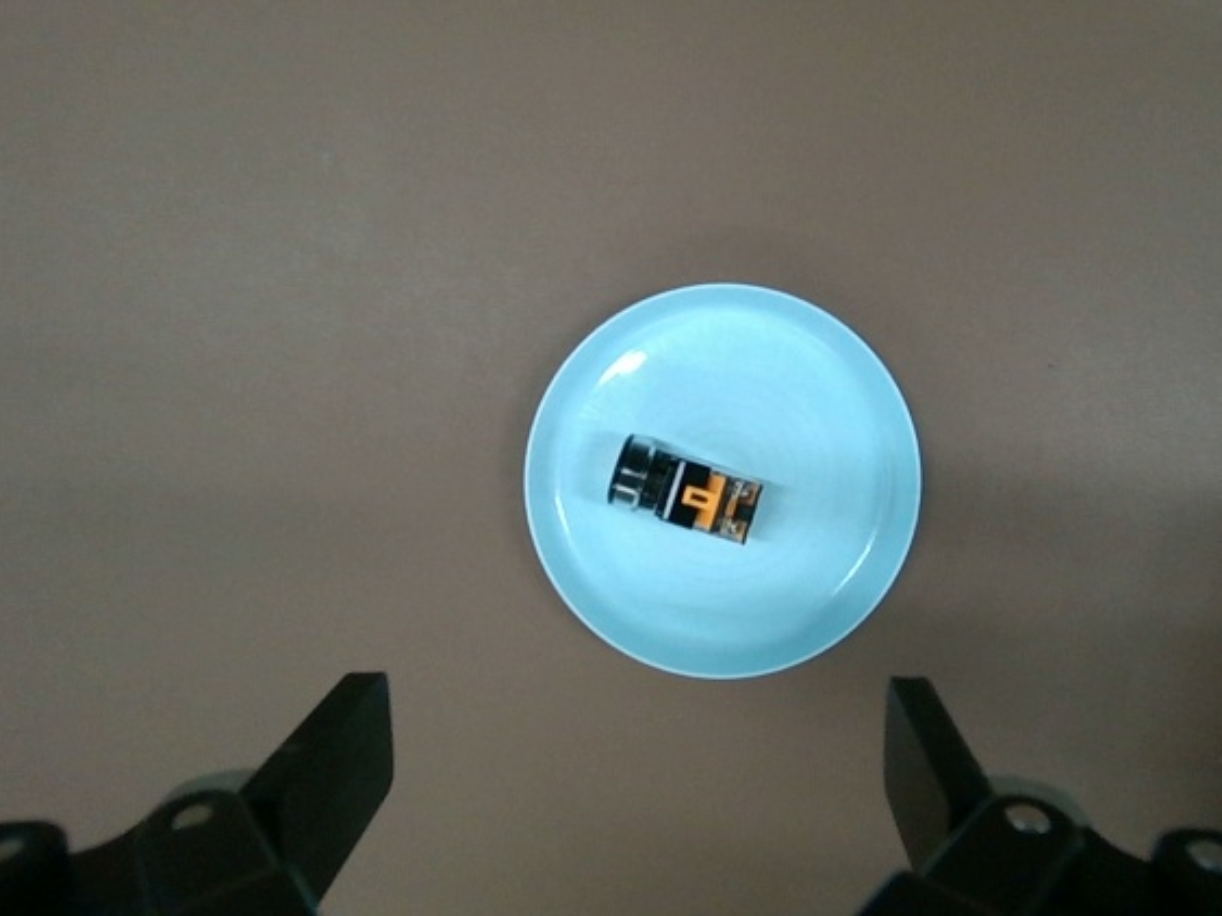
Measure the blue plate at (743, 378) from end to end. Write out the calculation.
Physical size ≈ 18.5 cm
Endpoints: (526, 481), (919, 481)
Size in the image = 919 − 526 = 393 px
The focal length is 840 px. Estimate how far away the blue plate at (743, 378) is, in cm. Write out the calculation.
Distance from the camera = focal length × physical size / size in the image = 840 × 18.5 / 393 = 39.5 cm
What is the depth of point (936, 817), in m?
0.118
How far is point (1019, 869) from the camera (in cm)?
9.4
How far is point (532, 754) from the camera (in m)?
0.415
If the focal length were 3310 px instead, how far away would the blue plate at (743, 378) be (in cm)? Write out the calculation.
Distance from the camera = focal length × physical size / size in the image = 3310 × 18.5 / 393 = 155.8 cm
